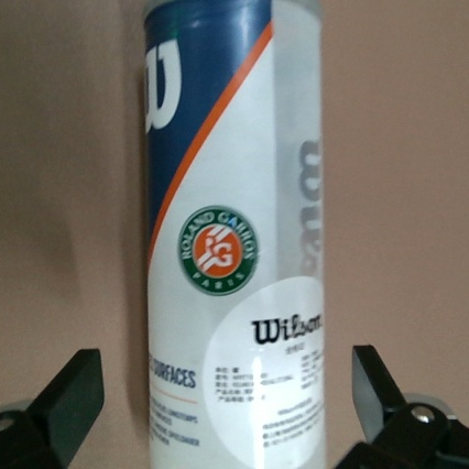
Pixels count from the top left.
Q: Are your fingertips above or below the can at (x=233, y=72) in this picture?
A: In the picture, the fingertips are below the can at (x=233, y=72).
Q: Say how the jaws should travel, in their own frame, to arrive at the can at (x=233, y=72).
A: That's 0.003 meters right, 0.107 meters up and 0.004 meters back.
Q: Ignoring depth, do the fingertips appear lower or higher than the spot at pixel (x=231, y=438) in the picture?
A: In the picture, the fingertips appear higher than the spot at pixel (x=231, y=438).
